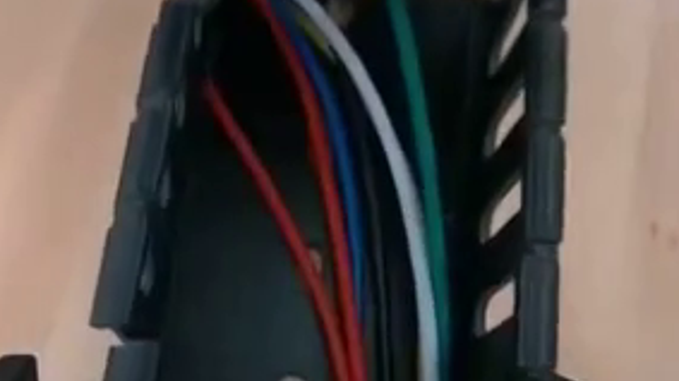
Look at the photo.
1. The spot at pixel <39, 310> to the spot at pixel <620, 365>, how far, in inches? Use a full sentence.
In the real scene, the spot at pixel <39, 310> and the spot at pixel <620, 365> are separated by 3.6in, point to point.
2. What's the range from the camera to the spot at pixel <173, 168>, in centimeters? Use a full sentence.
The spot at pixel <173, 168> lies at roughly 11.2cm from the camera.
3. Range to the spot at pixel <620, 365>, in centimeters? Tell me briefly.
The spot at pixel <620, 365> sits 12.7cm from the camera.
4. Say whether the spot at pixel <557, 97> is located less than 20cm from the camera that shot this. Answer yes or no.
Yes.
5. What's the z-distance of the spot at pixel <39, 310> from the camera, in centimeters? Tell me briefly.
The depth of the spot at pixel <39, 310> is 12.1cm.
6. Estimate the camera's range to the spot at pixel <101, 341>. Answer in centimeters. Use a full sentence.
Relative to the camera, the spot at pixel <101, 341> sits at a depth of 12.0cm.
